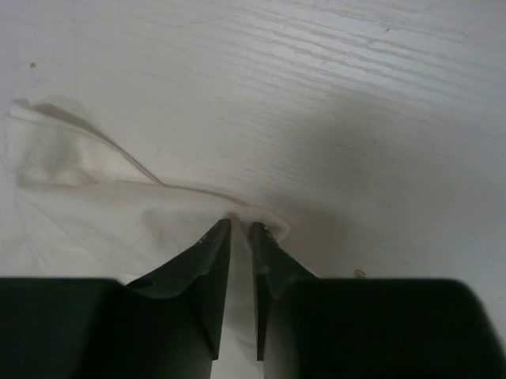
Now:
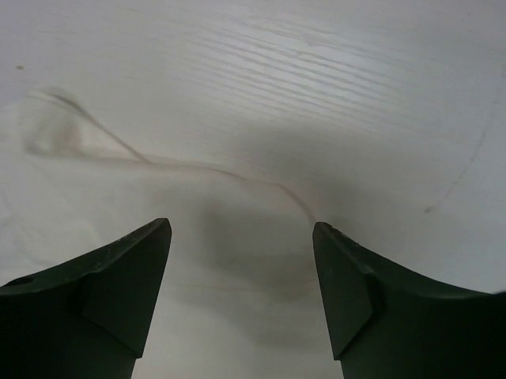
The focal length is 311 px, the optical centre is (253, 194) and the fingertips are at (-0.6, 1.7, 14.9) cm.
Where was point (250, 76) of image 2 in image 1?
[303, 72]
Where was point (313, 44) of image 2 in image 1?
[391, 28]
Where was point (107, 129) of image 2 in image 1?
[120, 146]
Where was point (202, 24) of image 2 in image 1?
[243, 6]
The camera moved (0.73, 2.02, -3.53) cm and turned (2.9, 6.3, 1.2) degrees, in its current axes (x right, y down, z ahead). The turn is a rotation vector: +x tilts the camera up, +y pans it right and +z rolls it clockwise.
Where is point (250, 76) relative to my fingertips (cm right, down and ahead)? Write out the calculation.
Match in image 1: (303, 72)
Lens distortion: small
Corrected for the turn = (303, 72) rotated by (-2.9, -6.3, -1.2) degrees = (265, 90)
Shift in x = 265 − 250 = 15 px
Pixels from centre = 265 − 253 = 12 px
Depth = (focal length × move right − pixels from centre × move ahead) / shift = (311 × 0.73 − 12 × (-3.53)) / 15 = (227.03 − (-42.36)) / 15 = 269.39 / 15 = 18.0 cm
Right of the camera = (x − centre x) × depth / focal length = (250 − 253) × 18.0 / 311 = -0.2 cm
Down from the camera = (y − centre y) × depth / focal length = (76 − 194) × 18.0 / 311 = -6.8 cm
Offset = (right, down, depth) − fingertips = (-0.2, -6.8, 18.0) − (-0.6, 1.7, 14.9) = (0.4, -8.5, 3.1) cm
Between the fingers? no
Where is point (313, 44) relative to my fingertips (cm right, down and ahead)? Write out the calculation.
Match in image 1: (391, 28)
Lens distortion: small
Corrected for the turn = (391, 28) rotated by (-2.9, -6.3, -1.2) degrees = (346, 51)
Shift in x = 346 − 313 = 33 px
Pixels from centre = 346 − 253 = 93 px
Depth = (focal length × move right − pixels from centre × move ahead) / shift = (311 × 0.73 − 93 × (-3.53)) / 33 = (227.03 − (-328.29)) / 33 = 555.32 / 33 = 16.8 cm
Right of the camera = (x − centre x) × depth / focal length = (313 − 253) × 16.8 / 311 = 3.2 cm
Down from the camera = (y − centre y) × depth / focal length = (44 − 194) × 16.8 / 311 = -8.1 cm
Offset = (right, down, depth) − fingertips = (3.2, -8.1, 16.8) − (-0.6, 1.7, 14.9) = (3.8, -9.8, 1.9) cm
Between the fingers? no
